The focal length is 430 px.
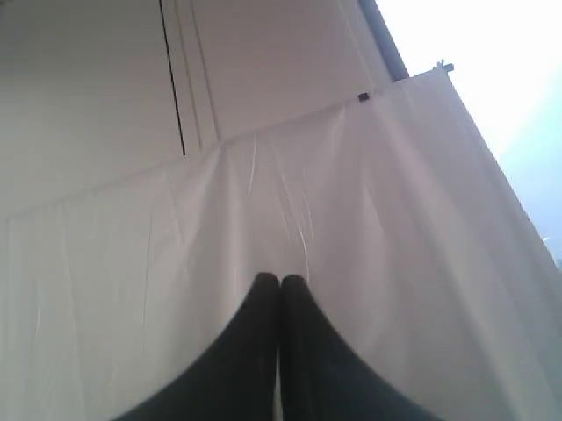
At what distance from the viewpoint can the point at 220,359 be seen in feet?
0.25

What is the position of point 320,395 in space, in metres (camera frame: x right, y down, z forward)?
(0.006, 0.031, 0.065)

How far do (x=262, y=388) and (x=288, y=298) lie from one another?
0.110 feet

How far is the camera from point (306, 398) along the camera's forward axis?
0.07 metres

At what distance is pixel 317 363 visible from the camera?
0.07 m

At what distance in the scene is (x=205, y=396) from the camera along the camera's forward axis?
0.06 meters

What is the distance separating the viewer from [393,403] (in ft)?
0.21

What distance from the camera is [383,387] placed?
69 mm

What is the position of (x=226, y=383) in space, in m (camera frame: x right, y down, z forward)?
(-0.008, 0.030, 0.067)

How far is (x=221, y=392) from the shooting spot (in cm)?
6.5

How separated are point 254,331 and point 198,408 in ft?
0.09

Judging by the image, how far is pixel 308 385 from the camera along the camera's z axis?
0.223 feet

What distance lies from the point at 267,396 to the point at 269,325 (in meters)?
0.02

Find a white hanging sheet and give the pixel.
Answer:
(334, 202)
